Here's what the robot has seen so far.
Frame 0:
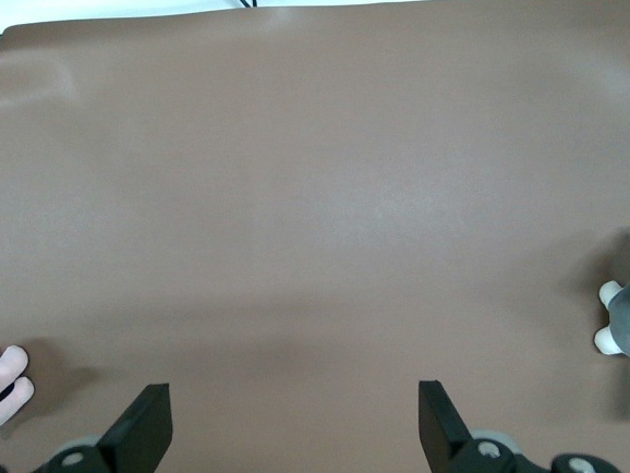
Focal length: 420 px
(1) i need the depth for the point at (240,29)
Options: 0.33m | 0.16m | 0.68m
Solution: 0.68m
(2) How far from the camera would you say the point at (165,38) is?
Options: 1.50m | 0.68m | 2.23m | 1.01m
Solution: 0.68m
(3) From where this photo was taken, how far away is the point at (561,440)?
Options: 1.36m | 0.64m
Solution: 0.64m
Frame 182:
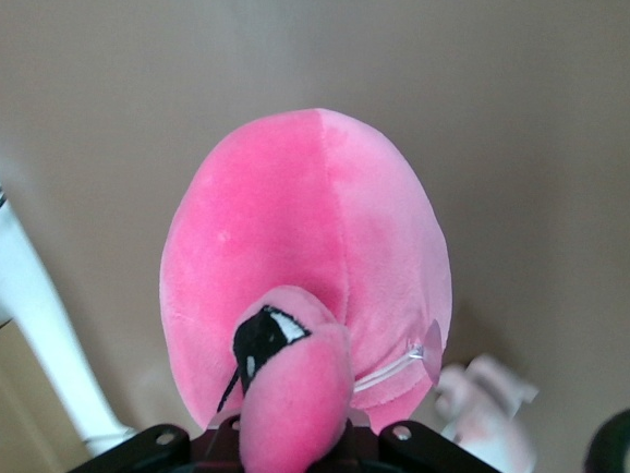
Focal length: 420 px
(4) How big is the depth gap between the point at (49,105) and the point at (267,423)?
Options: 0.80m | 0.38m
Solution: 0.38m
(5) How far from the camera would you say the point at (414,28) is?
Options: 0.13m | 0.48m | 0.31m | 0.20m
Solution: 0.48m
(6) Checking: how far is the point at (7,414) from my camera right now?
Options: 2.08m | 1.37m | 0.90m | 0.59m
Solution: 0.59m
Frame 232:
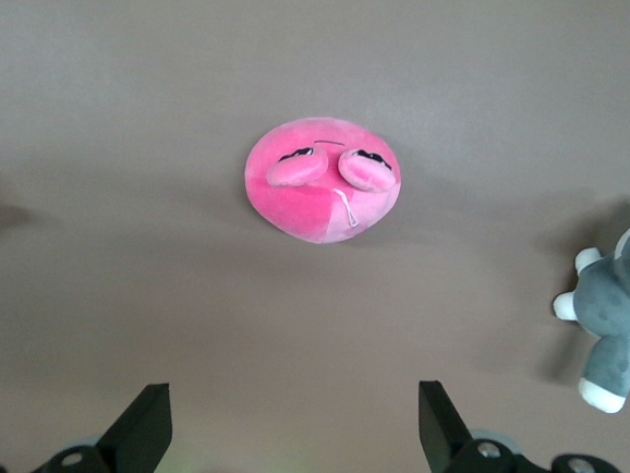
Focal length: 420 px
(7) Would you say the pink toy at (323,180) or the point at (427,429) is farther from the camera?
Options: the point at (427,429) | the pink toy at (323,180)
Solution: the pink toy at (323,180)
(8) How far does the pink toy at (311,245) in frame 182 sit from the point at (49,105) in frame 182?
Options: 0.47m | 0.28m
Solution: 0.47m
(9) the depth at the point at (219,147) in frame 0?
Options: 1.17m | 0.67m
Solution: 0.67m
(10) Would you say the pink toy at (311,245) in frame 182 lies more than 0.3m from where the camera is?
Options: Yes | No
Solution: No
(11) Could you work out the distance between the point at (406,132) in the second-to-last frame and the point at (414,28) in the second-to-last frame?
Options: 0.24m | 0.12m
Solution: 0.12m
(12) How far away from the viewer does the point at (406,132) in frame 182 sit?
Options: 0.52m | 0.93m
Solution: 0.52m
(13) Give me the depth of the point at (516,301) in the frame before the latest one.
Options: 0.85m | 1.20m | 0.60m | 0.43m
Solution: 0.60m
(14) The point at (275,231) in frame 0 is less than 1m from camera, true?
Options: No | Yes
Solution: Yes
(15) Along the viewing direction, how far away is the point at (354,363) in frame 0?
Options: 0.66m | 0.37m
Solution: 0.66m
